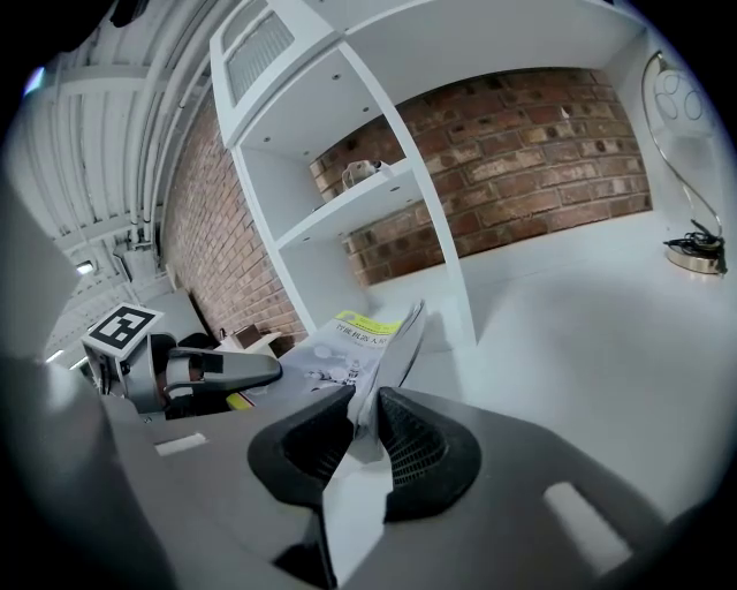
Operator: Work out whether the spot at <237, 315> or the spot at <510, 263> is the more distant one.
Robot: the spot at <237, 315>
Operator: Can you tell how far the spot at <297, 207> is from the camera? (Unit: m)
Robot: 0.359 m
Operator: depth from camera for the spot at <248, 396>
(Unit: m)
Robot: 0.129 m
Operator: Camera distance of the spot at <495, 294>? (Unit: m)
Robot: 0.315 m
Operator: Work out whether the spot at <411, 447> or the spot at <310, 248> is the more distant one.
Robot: the spot at <310, 248>
